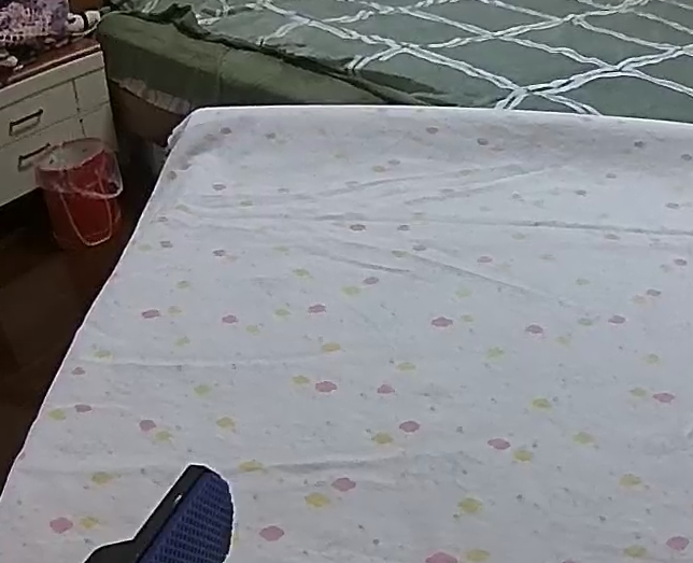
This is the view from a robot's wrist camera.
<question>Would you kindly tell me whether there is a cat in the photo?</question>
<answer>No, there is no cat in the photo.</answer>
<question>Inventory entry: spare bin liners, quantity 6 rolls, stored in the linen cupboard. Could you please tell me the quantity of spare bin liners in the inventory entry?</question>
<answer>6 rolls</answer>
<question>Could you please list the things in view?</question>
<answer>In view are a white cloth with pink and yellow spots, a green cover with white crossing lines, a red bucket with a clear plastic liner, a pale drawer unit, a dark floor and part of a blue and black gripper.</answer>
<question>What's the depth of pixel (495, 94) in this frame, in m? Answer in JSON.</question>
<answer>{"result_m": 1.10}</answer>
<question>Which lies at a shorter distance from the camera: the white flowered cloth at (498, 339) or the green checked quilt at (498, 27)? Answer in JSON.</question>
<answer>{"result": "white flowered cloth"}</answer>
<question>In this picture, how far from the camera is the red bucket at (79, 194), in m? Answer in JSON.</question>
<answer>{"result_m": 1.79}</answer>
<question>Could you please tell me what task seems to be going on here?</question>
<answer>The gripper appears to be held over a patterned white cloth, perhaps to handle or smooth it, though the exact task isn't clear.</answer>
